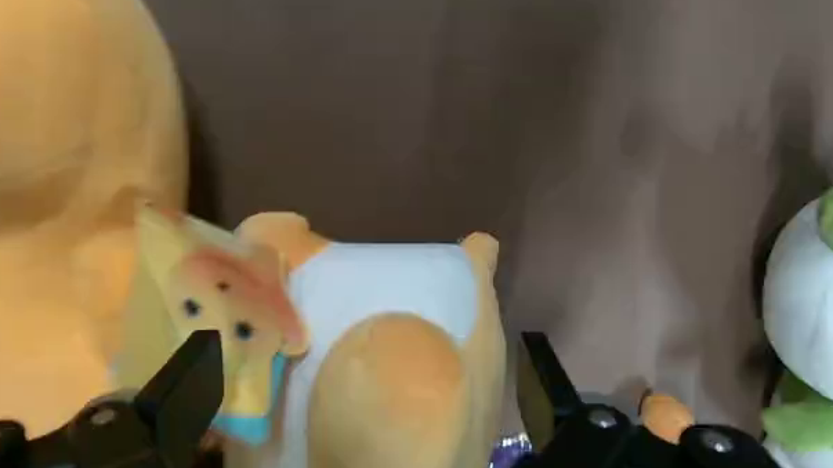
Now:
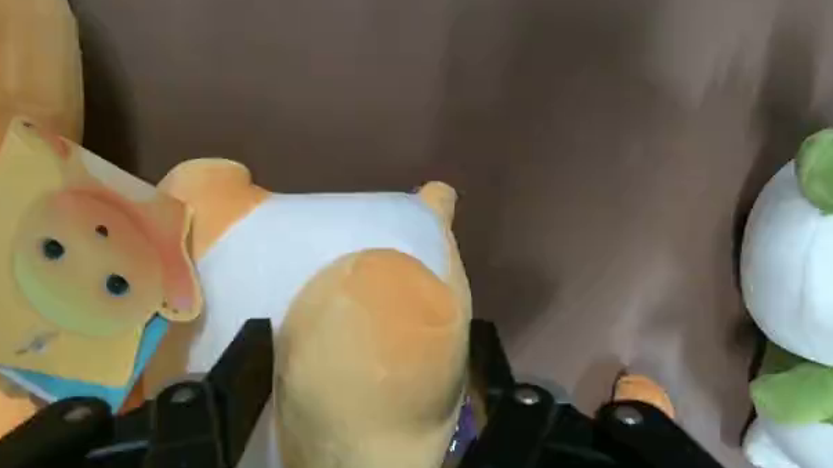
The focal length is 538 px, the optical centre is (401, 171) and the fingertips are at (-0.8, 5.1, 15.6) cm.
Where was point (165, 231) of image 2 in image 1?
[268, 279]
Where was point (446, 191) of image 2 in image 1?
[488, 240]
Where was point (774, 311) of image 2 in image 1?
[794, 344]
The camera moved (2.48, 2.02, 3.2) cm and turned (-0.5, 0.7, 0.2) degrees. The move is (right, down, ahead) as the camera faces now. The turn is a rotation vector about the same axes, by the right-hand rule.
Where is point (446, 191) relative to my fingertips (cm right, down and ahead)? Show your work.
Same point in image 1: (488, 240)
Lens distortion: small
Corrected for the turn = (488, 240) rotated by (0.5, -0.7, -0.2) degrees = (481, 235)
Parallax in y = 235 - 191 = 44 px
Pixels from centre = 235 - 171 = 64 px
Depth = (focal length * move down - pixels from centre * move ahead) / parallax = (538 * 2.02 - 64 * 3.2) / 44 = (1086.76 - 204.8) / 44 = 881.96 / 44 = 20.0 cm
Right of the camera = (x - centre x) * depth / focal length = (446 - 401) * 20.0 / 538 = 1.7 cm
Down from the camera = (y - centre y) * depth / focal length = (191 - 171) * 20.0 / 538 = 0.7 cm
Offset = (right, down, depth) - fingertips = (1.7, 0.7, 20.0) - (-0.8, 5.1, 15.6) = (2.5, -4.4, 4.4) cm
Is that point where the fingertips would close? no
